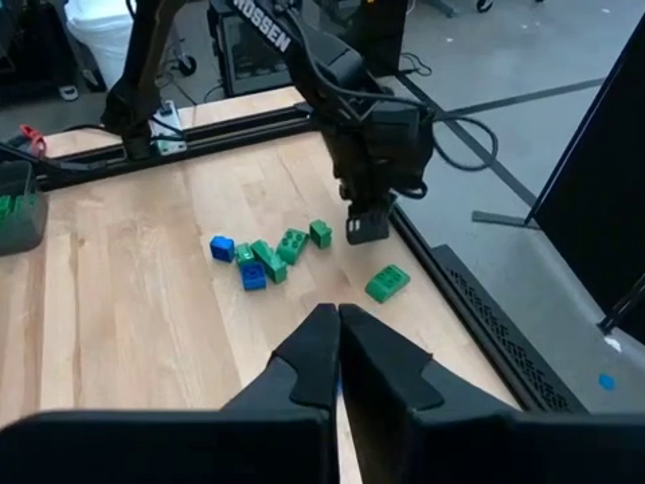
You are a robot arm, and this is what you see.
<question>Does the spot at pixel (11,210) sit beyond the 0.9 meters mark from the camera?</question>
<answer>no</answer>
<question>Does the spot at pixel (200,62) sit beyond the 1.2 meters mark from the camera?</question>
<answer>yes</answer>
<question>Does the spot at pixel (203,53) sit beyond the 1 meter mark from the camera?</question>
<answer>yes</answer>
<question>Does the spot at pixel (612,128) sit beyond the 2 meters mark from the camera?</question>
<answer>no</answer>
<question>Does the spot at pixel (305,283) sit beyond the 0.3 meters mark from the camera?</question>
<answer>yes</answer>
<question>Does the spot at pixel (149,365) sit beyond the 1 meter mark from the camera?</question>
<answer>no</answer>
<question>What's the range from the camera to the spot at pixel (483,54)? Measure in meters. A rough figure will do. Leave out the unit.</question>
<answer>3.1</answer>
